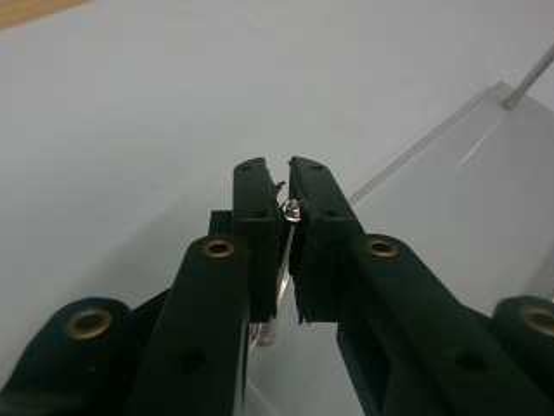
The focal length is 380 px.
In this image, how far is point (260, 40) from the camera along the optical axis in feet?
0.690

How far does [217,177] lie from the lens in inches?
6.04

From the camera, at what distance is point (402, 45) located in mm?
250

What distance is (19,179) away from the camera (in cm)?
12.8

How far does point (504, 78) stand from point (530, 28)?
10.2 centimetres

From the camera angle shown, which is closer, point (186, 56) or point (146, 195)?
point (146, 195)

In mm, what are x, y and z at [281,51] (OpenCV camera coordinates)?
(2, -88, 211)

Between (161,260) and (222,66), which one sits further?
(222,66)

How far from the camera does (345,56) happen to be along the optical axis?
225mm

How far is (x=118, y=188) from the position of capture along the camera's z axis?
0.138 meters

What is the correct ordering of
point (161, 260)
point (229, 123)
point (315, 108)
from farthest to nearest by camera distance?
point (315, 108) > point (229, 123) > point (161, 260)

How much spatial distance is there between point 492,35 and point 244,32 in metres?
0.207

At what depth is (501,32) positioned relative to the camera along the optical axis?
1.001 ft

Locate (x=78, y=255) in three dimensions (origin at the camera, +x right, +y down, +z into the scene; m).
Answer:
(-0.066, 0.016, 0.121)

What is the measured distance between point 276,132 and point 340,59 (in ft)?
0.258

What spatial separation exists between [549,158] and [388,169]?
116mm

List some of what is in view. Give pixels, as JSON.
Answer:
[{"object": "pin", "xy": [289, 210]}]

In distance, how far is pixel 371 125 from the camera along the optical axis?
198 mm
